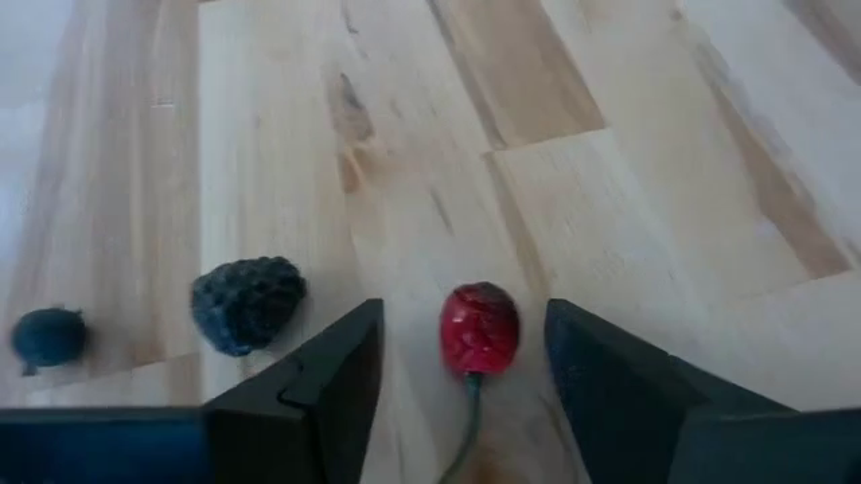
If image x increased to the left instead, would the x of the small red cherry at 479,327 minus the x of the blueberry at 49,336 be positive or negative?
=> negative
If something is placed just right of the blueberry at 49,336 in the picture, is it on the side of the blueberry at 49,336 that faces the blackberry at 248,303?
=> yes
From the middle of the image, which direction, right or left, should a sideways sweep go so that it meets the blackberry at 248,303 on its way to the border?
=> left
